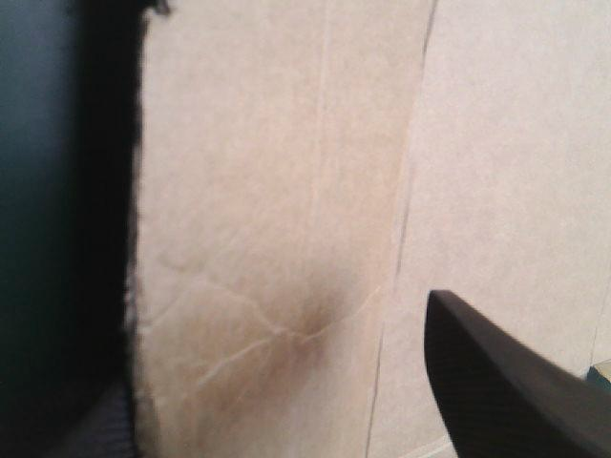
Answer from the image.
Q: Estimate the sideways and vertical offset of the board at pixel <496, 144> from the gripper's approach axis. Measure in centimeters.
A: 7.3 cm to the right and 3.0 cm up.
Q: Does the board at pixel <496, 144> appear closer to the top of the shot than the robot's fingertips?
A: Yes.
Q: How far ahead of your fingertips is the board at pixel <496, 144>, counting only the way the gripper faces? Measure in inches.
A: 2.9 in.
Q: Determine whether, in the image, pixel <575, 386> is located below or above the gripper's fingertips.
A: Below.
